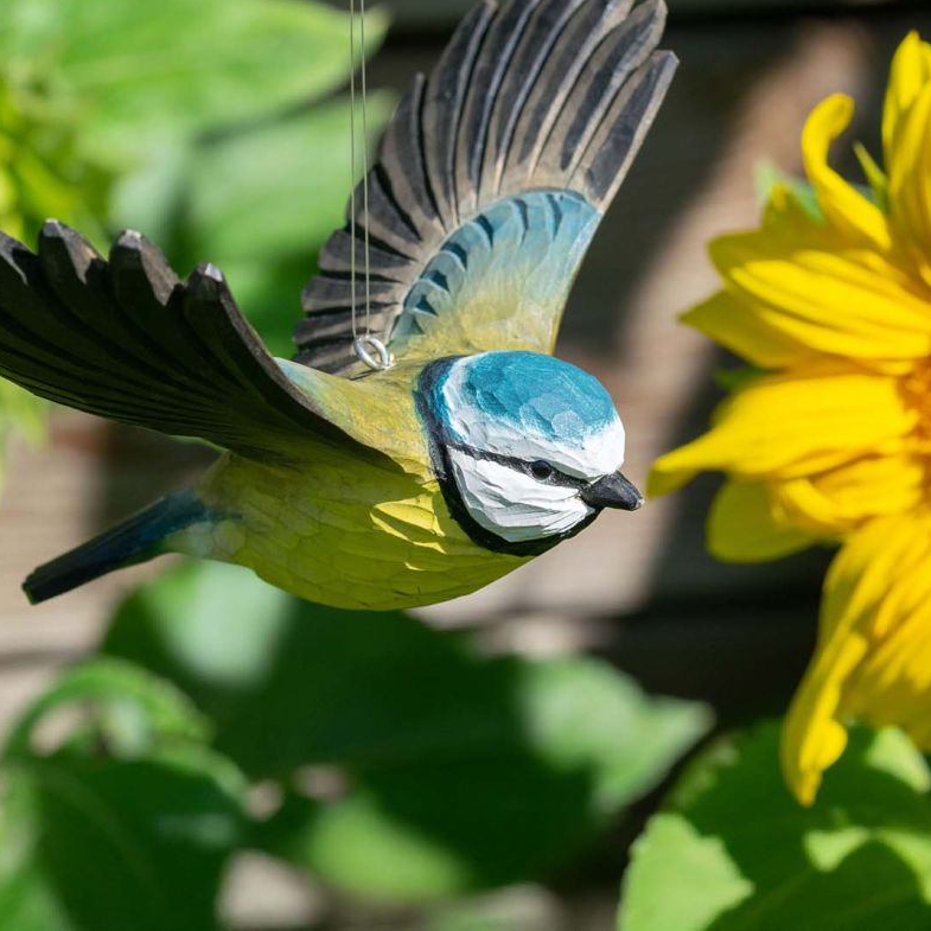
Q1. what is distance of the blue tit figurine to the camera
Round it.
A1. Around 0.48 m.

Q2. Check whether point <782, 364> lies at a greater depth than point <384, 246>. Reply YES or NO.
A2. YES.

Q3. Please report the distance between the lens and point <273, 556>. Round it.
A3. It's about 0.47 m away.

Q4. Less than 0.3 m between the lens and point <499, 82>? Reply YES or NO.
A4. NO.

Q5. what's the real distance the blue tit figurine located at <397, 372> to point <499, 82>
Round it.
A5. Somewhere around 0.08 m.

